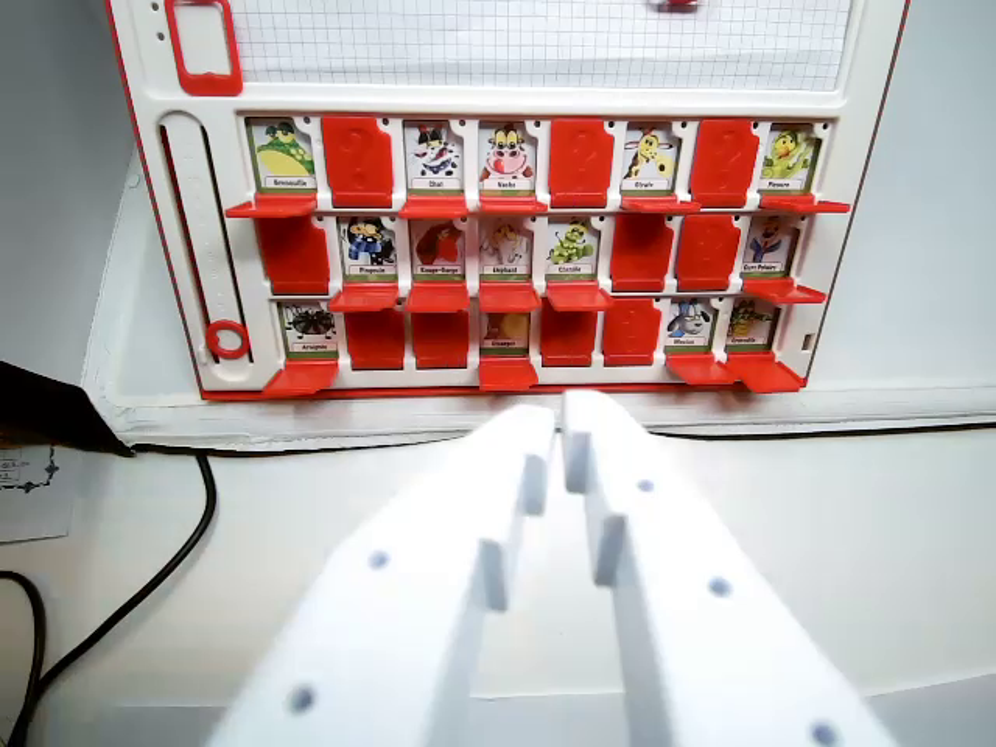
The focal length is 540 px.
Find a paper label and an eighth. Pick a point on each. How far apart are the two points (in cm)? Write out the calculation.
Paper label: at (28, 486), depth ≈ 26.4 cm
Eighth: at (775, 246), depth ≈ 26.2 cm
Gap in the image plane ≈ 38.4 cm
Depth gap = 26.4 - 26.2 = 0.2 cm
Total distance = sqrt(gap in the image plane^2 + depth gap^2) = sqrt(38.4^2 + 0.2^2) = 38.4 cm
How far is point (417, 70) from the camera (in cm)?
21.6
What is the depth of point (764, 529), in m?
0.28
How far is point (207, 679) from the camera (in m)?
0.24
